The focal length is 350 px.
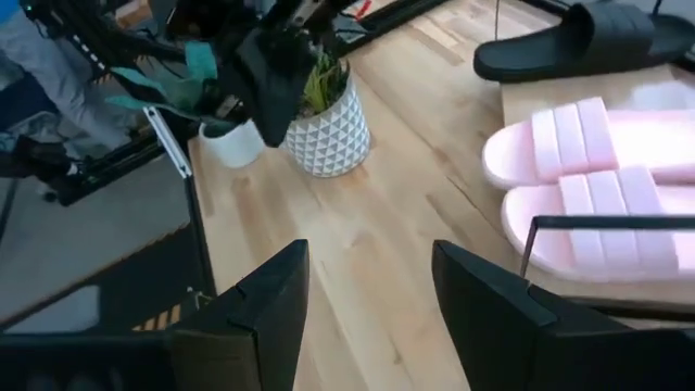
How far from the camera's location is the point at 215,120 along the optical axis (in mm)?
579

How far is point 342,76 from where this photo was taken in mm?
484

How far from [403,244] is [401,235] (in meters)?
0.01

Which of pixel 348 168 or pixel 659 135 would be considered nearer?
pixel 659 135

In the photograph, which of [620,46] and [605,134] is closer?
[605,134]

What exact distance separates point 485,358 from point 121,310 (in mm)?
601

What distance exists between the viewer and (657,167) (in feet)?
1.07

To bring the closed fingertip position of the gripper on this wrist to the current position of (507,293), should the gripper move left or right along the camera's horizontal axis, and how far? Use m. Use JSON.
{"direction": "right", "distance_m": 0.023}

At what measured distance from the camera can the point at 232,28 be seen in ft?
0.93

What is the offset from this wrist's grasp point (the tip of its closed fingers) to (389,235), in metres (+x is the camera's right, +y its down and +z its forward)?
(0.049, 0.037, 0.366)

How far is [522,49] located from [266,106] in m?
0.41

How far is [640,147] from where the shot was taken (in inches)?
13.45

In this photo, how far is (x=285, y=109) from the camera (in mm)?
277

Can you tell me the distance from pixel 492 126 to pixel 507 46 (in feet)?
0.39

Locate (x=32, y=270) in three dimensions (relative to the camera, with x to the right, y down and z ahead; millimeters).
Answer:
(-1761, 437, 1978)

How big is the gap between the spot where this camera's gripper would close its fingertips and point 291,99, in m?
0.20

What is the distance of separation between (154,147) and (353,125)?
473 millimetres

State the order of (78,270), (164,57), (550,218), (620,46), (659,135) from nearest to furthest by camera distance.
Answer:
(550,218), (659,135), (620,46), (164,57), (78,270)

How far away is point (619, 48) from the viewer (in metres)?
0.43

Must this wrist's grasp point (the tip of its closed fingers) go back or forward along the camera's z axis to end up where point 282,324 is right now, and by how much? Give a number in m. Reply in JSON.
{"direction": "back", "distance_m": 0.037}

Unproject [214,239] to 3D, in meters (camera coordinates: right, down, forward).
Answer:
(-0.206, 0.073, 0.561)

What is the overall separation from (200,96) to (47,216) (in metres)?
2.44

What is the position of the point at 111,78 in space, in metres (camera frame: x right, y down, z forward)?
(-0.390, -0.192, 0.587)

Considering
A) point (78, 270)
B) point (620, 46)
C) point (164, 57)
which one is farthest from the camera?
point (78, 270)

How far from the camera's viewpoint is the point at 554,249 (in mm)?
323

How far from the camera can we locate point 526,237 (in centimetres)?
34.1

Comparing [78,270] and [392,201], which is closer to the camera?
[392,201]
